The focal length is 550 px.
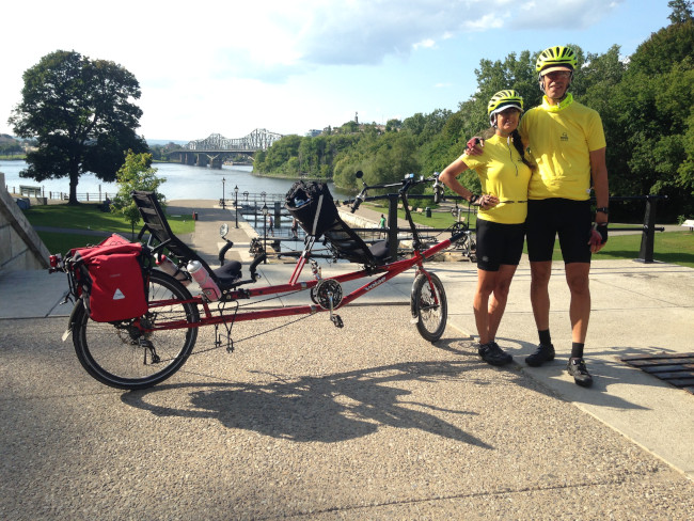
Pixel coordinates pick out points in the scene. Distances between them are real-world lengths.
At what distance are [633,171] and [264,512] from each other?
4461cm

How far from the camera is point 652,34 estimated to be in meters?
51.1

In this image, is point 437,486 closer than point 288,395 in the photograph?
Yes

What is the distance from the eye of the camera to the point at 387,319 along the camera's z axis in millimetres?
5332

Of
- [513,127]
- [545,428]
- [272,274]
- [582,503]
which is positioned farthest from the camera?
[272,274]

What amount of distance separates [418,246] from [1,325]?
370cm

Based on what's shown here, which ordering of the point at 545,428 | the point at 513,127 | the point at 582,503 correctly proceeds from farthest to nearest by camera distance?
the point at 513,127, the point at 545,428, the point at 582,503

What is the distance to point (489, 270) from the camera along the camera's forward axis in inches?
158

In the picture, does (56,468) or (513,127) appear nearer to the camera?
(56,468)

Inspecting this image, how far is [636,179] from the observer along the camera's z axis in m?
42.9

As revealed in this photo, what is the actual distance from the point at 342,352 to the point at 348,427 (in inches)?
49.4

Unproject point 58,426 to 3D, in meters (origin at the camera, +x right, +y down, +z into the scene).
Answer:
(-1.61, 0.93, 3.06)

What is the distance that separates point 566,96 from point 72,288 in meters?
3.52

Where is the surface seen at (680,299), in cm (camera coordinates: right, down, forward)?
(379, 44, 621)

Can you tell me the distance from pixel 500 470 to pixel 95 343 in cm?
260

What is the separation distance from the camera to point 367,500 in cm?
245

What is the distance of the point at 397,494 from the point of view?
8.18ft

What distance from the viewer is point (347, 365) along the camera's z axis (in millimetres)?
4102

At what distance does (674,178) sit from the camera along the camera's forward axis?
38.0 meters

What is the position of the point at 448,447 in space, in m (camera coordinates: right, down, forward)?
(0.55, 1.00, 2.92)

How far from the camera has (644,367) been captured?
408cm

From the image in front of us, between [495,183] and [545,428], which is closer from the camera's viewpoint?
[545,428]

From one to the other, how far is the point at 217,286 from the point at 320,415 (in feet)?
3.81
